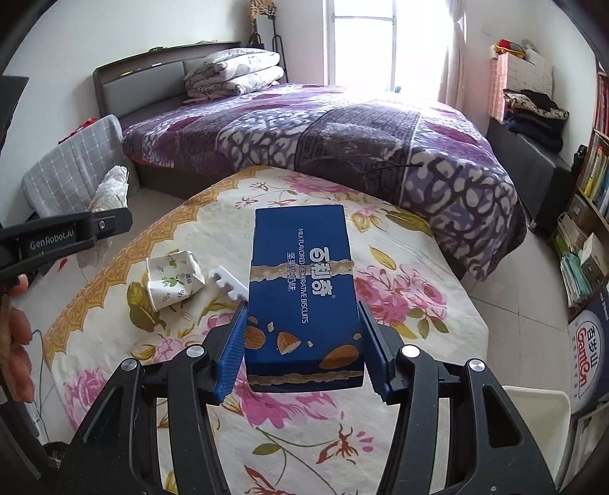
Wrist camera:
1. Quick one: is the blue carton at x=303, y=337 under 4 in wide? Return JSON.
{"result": true}
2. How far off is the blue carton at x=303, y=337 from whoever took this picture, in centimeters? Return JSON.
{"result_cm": 10.1}
